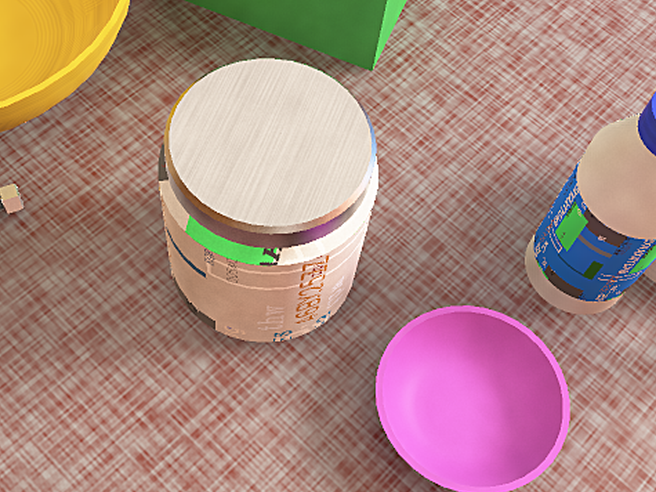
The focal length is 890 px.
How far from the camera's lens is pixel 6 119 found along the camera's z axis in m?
0.391

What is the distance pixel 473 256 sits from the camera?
17.20 inches

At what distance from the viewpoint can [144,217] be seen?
0.430m

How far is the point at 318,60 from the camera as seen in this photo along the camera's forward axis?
48.6cm

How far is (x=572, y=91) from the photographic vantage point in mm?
493

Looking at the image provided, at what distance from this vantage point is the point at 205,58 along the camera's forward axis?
0.480 m
